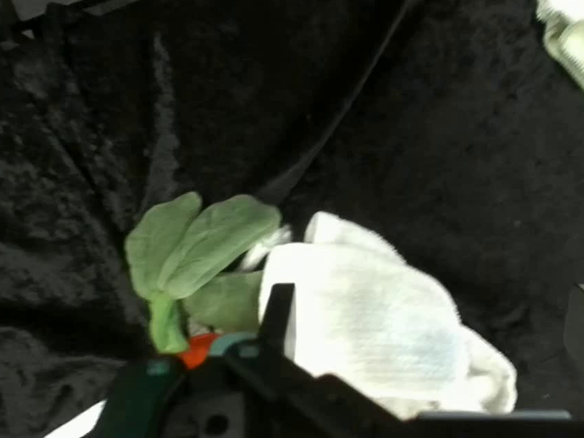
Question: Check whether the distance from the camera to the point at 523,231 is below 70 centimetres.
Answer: Yes.

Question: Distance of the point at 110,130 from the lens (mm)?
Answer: 379 millimetres.

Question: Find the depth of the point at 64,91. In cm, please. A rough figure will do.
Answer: 38 centimetres.

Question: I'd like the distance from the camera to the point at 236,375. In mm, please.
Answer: 109 millimetres.

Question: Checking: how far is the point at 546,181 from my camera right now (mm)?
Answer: 345 millimetres.

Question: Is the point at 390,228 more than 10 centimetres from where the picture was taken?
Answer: Yes.

